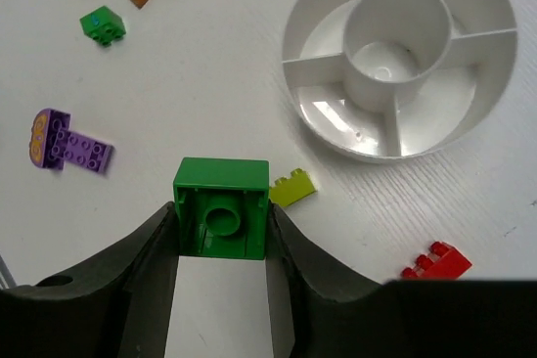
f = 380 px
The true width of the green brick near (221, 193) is 31 millimetres.
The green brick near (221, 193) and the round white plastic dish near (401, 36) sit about 232 millimetres from each other.
